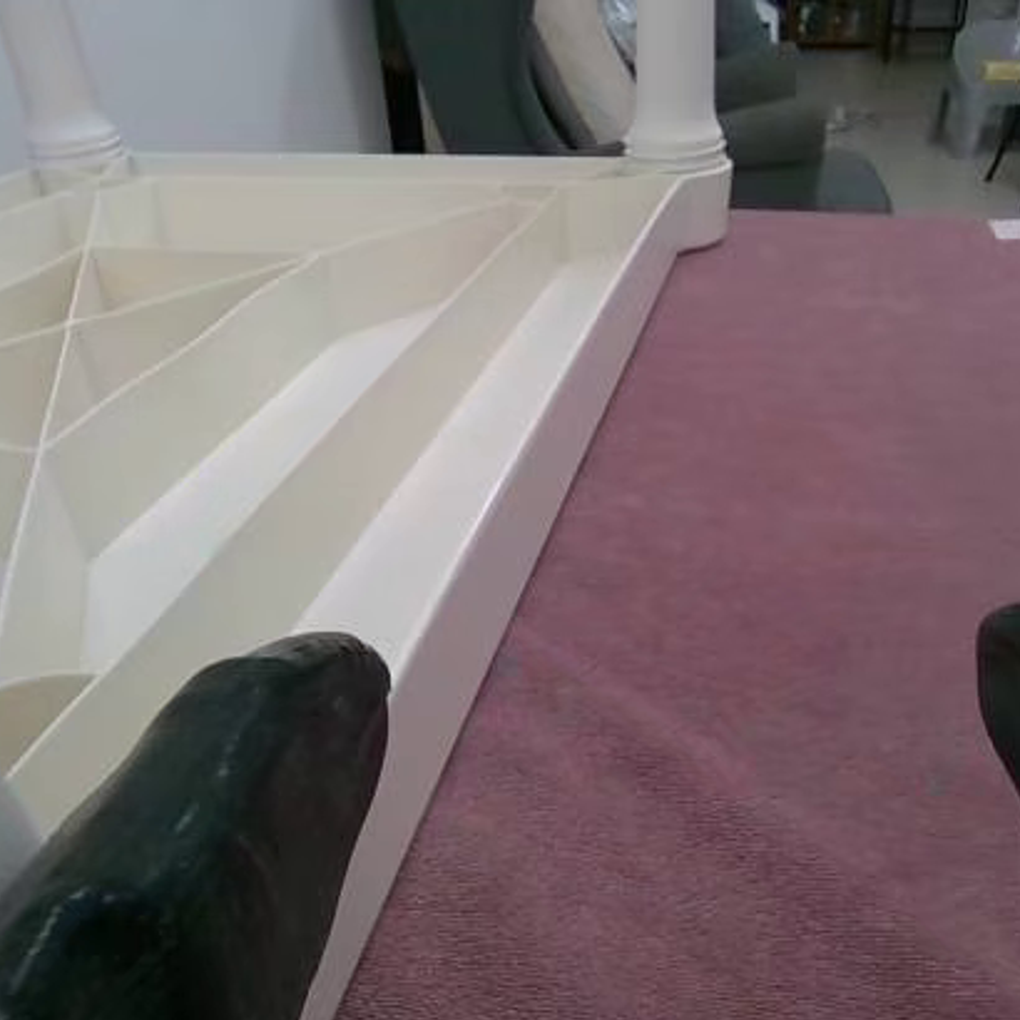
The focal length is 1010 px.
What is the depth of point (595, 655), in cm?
23.6
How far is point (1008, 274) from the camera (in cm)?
46.1
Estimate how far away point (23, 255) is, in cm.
43.3
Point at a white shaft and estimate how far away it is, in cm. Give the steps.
Location: (75, 135)
Edge pixels: (20, 90), (88, 72)
Apparent size = sqrt((88 - 20)^2 + (90 - 72)^2) = 70 px
Real size: about 3.3 cm
Depth = focal length * real size / apparent size = 1010 * 3.3 / 70 = 47.6 cm
